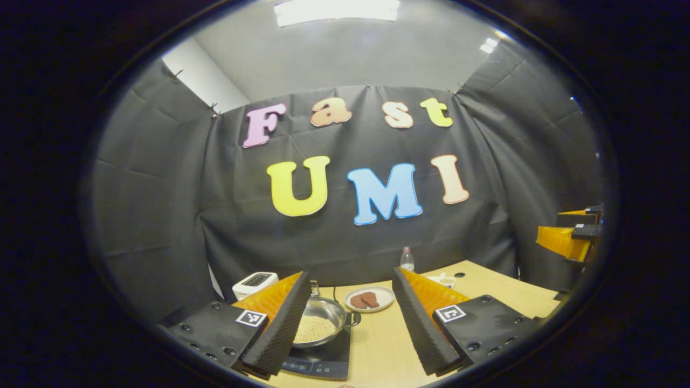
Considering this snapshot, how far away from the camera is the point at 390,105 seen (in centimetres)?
102.0

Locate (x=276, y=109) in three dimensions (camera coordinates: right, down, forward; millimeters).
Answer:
(-491, -715, 1034)

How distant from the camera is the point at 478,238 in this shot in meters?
0.78

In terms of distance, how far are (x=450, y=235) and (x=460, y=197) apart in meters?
0.26

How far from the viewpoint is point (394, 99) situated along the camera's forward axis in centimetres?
102.8

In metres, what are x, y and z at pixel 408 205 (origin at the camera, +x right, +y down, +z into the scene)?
(0.349, 0.056, 0.889)

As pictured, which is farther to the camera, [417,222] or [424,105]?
[424,105]

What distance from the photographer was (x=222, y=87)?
58.72 inches

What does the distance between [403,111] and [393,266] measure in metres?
1.12

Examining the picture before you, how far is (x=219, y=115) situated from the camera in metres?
1.05

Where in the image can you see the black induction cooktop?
[323,363]

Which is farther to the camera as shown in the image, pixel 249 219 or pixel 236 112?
pixel 236 112

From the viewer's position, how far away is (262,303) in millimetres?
79

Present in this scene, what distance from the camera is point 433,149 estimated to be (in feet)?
3.13

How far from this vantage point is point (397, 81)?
1.97 metres

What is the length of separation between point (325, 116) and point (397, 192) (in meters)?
0.71

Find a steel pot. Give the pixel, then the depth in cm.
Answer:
(322, 322), 42.7 cm

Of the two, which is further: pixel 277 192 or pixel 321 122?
pixel 321 122

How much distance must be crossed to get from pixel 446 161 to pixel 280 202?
101.5 centimetres

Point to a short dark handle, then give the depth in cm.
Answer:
[356, 318], 50.2 cm
